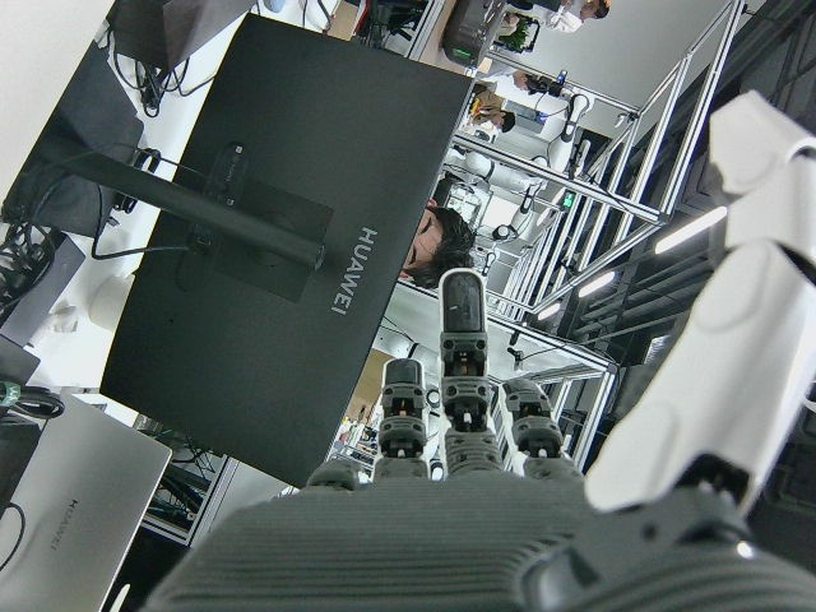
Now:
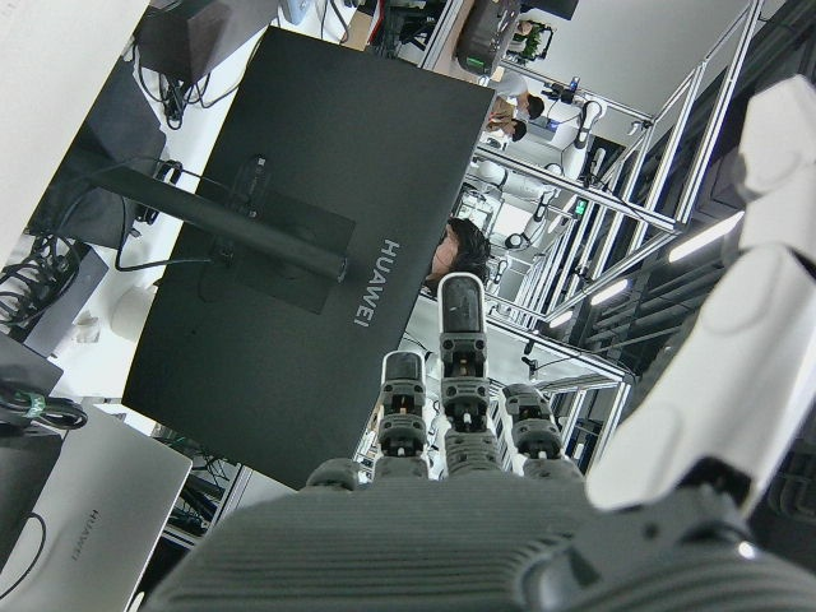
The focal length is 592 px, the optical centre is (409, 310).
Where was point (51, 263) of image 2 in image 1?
[26, 251]
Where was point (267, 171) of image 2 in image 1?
[244, 159]
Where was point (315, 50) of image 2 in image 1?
[294, 37]
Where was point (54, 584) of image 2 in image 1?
[33, 574]
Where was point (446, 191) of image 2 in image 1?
[425, 180]
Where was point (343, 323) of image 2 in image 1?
[321, 311]
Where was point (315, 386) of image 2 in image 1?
[294, 375]
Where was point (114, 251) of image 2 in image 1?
[90, 240]
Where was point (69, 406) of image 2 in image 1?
[45, 394]
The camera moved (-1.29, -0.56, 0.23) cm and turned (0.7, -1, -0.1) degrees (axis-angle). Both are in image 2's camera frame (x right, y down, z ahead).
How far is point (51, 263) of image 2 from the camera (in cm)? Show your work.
Same point in image 1: (26, 251)
Lens distortion: small
With the camera's turn undone = (26, 251) rotated by (-0.7, 1, 0.1) degrees = (41, 258)
Disparity in x = 41 − 51 = -10 px
Pixels from centre = 41 − 409 = -368 px
Depth = (focal length × move right − pixels from centre × move ahead) / disparity = (592 × (-1.29) − (-368) × 0.23) / (-10) = (-763.68 − (-84.64)) / (-10) = -679.04 / (-10) = 67.9 cm
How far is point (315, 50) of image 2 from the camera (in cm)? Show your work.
Same point in image 1: (294, 37)
Lens distortion: small
With the camera's turn undone = (294, 37) rotated by (-0.7, 1, 0.1) degrees = (306, 46)
Disparity in x = 306 − 315 = -9 px, too small to triangulate
Estimated depth ≈ 74.7 cm
